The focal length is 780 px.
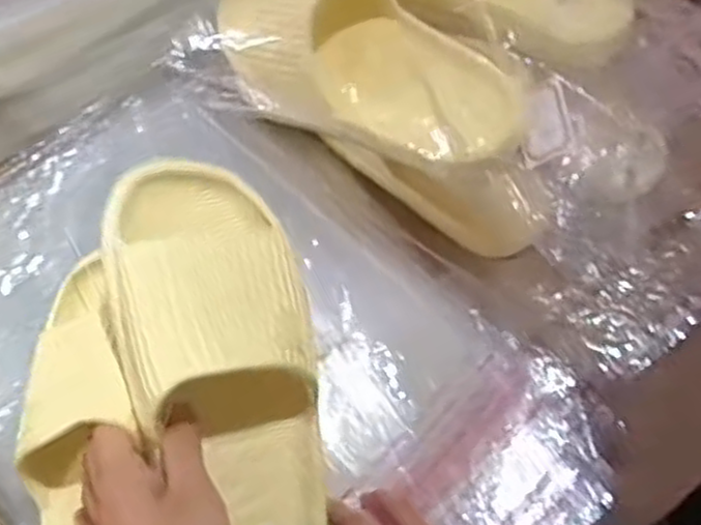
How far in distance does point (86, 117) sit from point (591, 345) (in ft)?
1.392

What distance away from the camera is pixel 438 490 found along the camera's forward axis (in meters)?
0.503

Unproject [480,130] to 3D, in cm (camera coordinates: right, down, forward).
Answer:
(8.3, -8.4, 49.8)

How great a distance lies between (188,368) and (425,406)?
203 millimetres

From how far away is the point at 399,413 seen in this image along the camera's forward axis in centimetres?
52.0

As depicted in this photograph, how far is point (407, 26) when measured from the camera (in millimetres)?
519

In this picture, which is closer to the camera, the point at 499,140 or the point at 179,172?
the point at 179,172

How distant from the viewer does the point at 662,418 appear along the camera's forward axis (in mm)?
523

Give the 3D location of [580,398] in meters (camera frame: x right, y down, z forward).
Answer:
(0.153, 0.090, 0.524)

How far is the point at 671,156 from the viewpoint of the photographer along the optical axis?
1.908 feet

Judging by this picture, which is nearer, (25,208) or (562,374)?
(562,374)

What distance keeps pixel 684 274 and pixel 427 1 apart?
27.4cm

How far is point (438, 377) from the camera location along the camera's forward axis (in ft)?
1.701

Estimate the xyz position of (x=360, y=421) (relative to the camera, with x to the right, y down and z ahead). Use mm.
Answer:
(7, 106, 523)

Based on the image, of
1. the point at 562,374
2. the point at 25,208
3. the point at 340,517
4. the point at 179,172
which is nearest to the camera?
the point at 179,172

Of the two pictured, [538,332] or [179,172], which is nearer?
[179,172]

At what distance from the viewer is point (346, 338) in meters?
0.544

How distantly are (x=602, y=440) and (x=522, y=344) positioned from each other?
0.080m

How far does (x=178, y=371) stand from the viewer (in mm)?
365

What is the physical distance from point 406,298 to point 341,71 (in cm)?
15.8

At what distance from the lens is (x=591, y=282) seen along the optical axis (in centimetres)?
57.0

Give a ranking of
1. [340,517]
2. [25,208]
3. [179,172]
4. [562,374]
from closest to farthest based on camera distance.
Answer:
[179,172], [340,517], [562,374], [25,208]

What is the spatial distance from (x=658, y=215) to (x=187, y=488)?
1.340 feet
